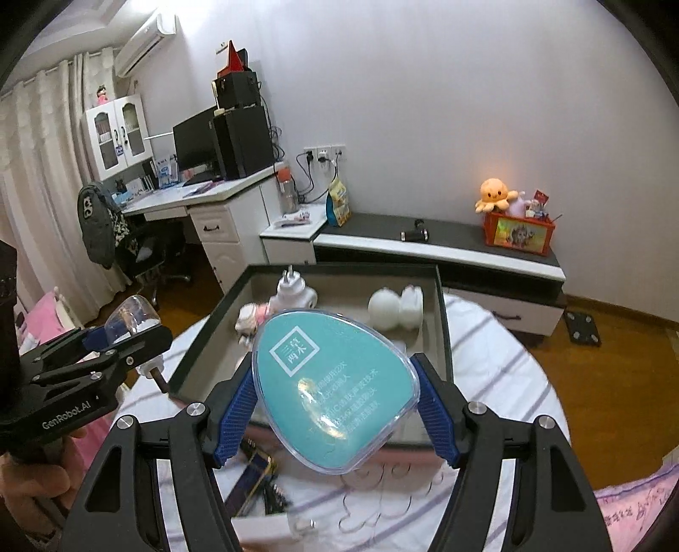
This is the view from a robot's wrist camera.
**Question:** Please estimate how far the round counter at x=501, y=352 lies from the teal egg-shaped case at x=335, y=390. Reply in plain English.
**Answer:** Going straight from the round counter at x=501, y=352 to the teal egg-shaped case at x=335, y=390 covers 27.3cm.

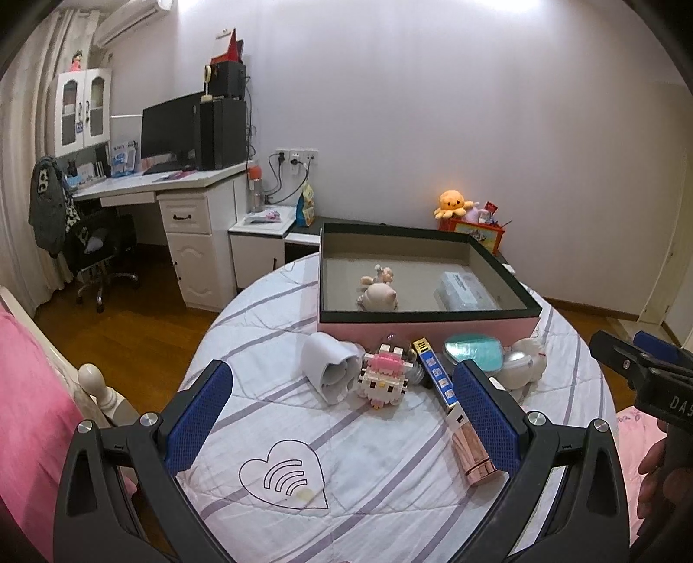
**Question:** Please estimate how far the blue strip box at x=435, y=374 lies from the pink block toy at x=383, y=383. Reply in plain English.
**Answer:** Going straight from the blue strip box at x=435, y=374 to the pink block toy at x=383, y=383 covers 5.5cm.

